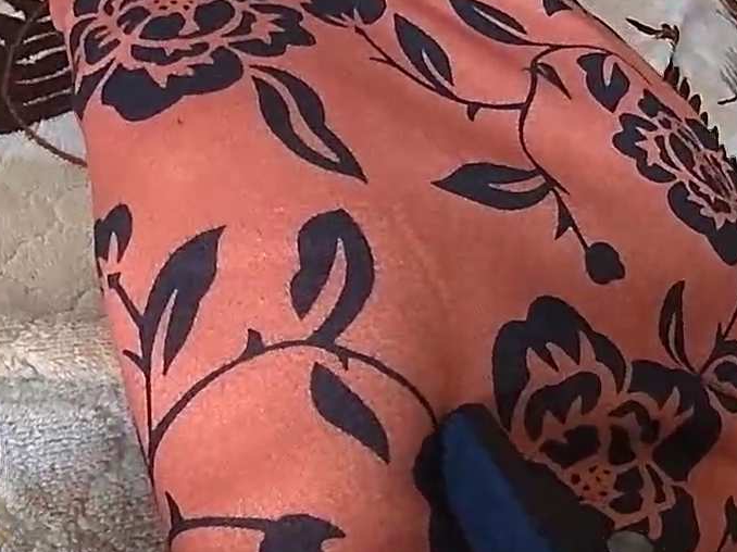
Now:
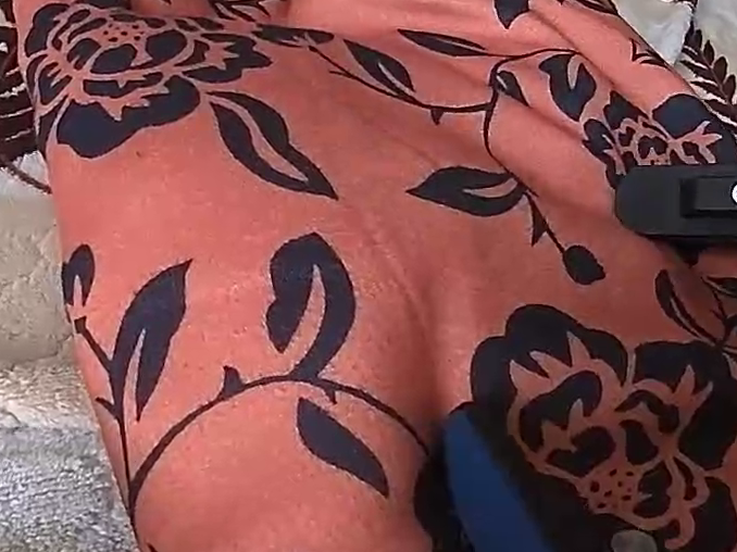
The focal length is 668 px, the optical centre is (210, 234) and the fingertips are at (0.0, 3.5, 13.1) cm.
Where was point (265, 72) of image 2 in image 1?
[308, 51]
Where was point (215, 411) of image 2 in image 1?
[236, 370]
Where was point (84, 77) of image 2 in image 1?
[132, 42]
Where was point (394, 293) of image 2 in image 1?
[413, 272]
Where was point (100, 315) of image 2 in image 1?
[134, 273]
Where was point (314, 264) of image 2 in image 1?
[338, 238]
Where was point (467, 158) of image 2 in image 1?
[495, 155]
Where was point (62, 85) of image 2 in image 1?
[109, 48]
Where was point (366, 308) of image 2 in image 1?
[385, 282]
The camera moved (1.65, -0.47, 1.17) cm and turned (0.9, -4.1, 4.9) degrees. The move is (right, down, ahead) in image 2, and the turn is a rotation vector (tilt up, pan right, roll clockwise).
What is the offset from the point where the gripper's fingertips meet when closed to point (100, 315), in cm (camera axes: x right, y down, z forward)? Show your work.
Same point in image 1: (134, 273)
Lens distortion: small
Corrected for the turn = (134, 273) rotated by (-0.9, 4.1, -4.9) degrees = (186, 288)
Shift in x = 186 - 100 = 86 px
Pixels from centre = 186 - 210 = -24 px
Depth = (focal length * move right - pixels from centre * move ahead) / shift = (668 * 1.65 - (-24) * 1.17) / 86 = (1102.2 - (-28.08)) / 86 = 1130.28 / 86 = 13.1 cm
Right of the camera = (x - centre x) * depth / focal length = (100 - 210) * 13.1 / 668 = -2.2 cm
Down from the camera = (y - centre y) * depth / focal length = (315 - 234) * 13.1 / 668 = 1.6 cm
Offset = (right, down, depth) - fingertips = (-2.2, 1.6, 13.1) - (0.0, 3.5, 13.1) = (-2.2, -1.9, 0.0) cm
Between the fingers? maybe
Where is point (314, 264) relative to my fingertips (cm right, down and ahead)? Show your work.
Same point in image 1: (338, 238)
Lens distortion: small
Corrected for the turn = (338, 238) rotated by (-0.9, 4.1, -4.9) degrees = (389, 235)
Shift in x = 389 - 314 = 75 px
Pixels from centre = 389 - 210 = 179 px
Depth = (focal length * move right - pixels from centre * move ahead) / shift = (668 * 1.65 - 179 * 1.17) / 75 = (1102.2 - 209.43) / 75 = 892.77 / 75 = 11.9 cm
Right of the camera = (x - centre x) * depth / focal length = (314 - 210) * 11.9 / 668 = 1.9 cm
Down from the camera = (y - centre y) * depth / focal length = (264 - 234) * 11.9 / 668 = 0.5 cm
Offset = (right, down, depth) - fingertips = (1.9, 0.5, 11.9) - (0.0, 3.5, 13.1) = (1.9, -3.0, -1.2) cm
Between the fingers? no
